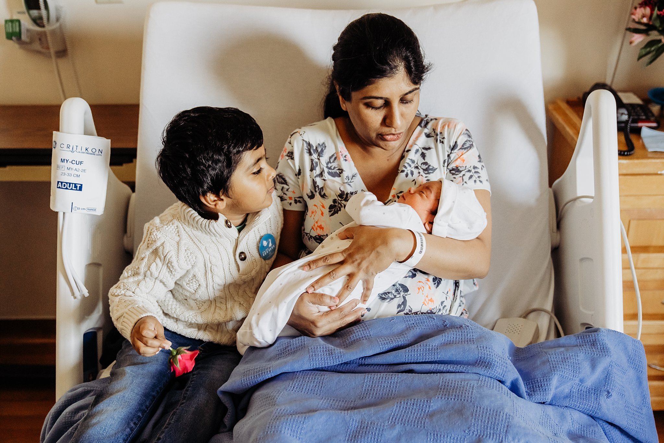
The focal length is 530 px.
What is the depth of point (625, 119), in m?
1.580
